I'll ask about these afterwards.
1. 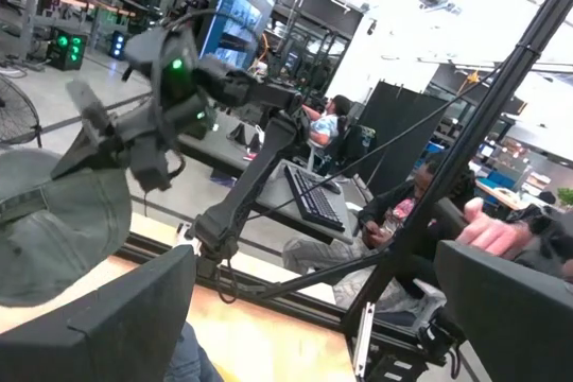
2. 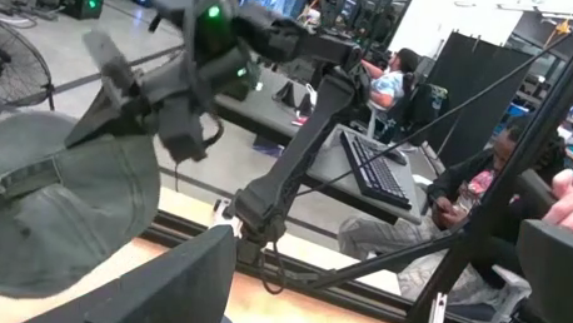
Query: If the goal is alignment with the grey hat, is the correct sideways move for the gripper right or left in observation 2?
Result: Left.
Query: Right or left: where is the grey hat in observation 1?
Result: Left.
